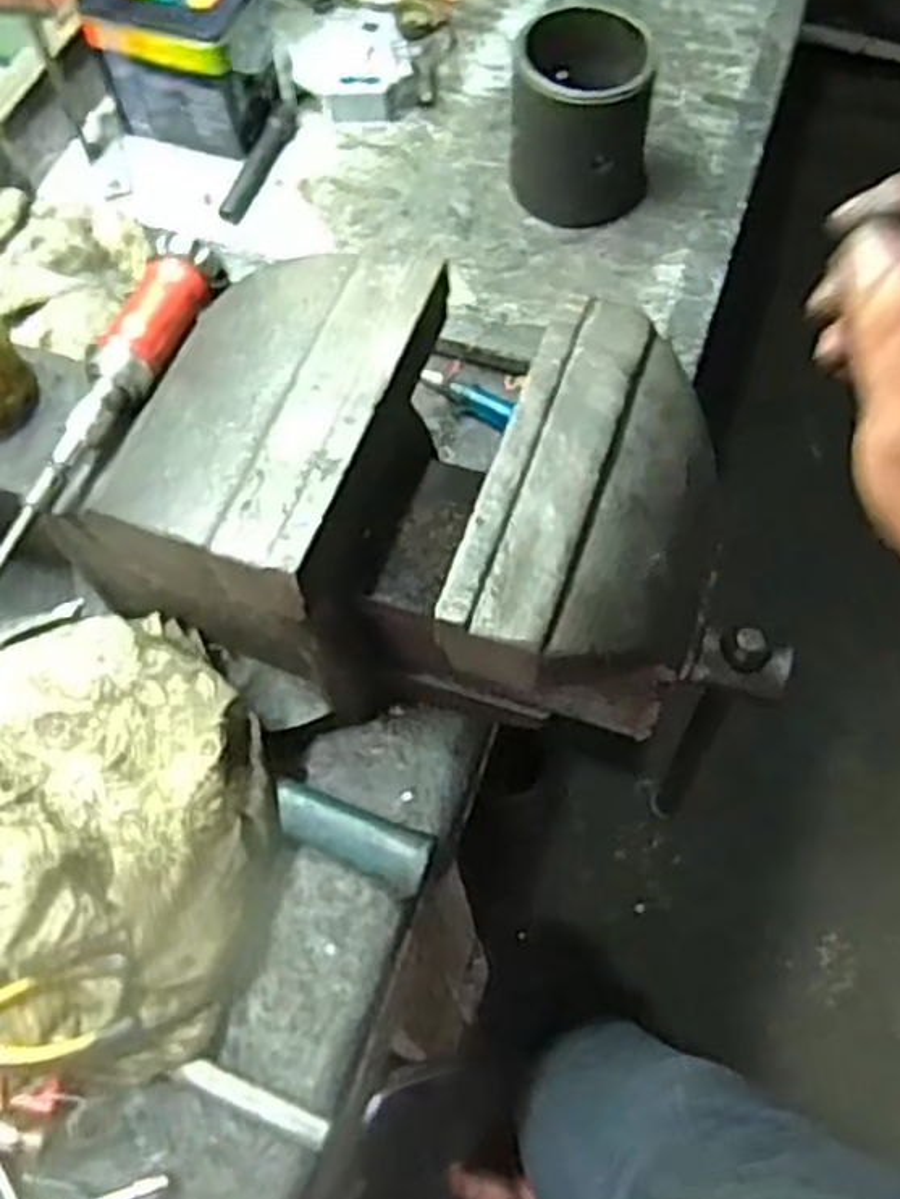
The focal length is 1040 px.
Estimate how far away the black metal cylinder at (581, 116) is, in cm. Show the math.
Edges: (586, 4), (570, 229)
Physical size ≈ 18.3 cm
Size in pixels = √((586 - 570)² + (229 - 4)²) = 226 px
Depth = focal length · physical size / size in pixels = 1040 · 18.3 / 226 = 84.2 cm
